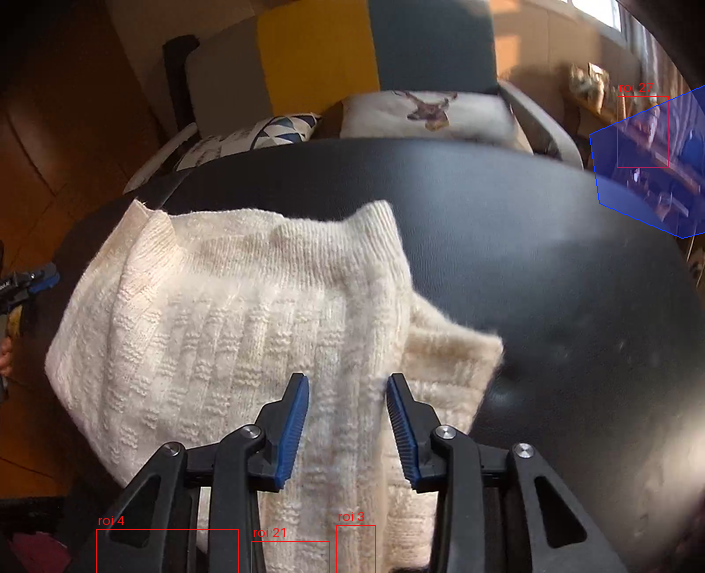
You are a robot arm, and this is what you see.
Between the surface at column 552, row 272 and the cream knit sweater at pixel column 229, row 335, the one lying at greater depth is the surface at column 552, row 272.
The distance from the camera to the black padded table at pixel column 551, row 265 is 19.1cm.
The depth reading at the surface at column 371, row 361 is 13.0cm.
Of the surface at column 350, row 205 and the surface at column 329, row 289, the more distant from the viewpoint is the surface at column 350, row 205.
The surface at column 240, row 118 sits 77.0cm from the camera.
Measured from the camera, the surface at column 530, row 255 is 20.0cm away.
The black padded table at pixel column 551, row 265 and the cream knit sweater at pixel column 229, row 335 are 26.2cm apart.
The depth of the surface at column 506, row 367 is 16.0cm.
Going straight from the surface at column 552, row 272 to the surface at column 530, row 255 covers 2.6cm.
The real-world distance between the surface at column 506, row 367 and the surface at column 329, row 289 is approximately 13.0cm.
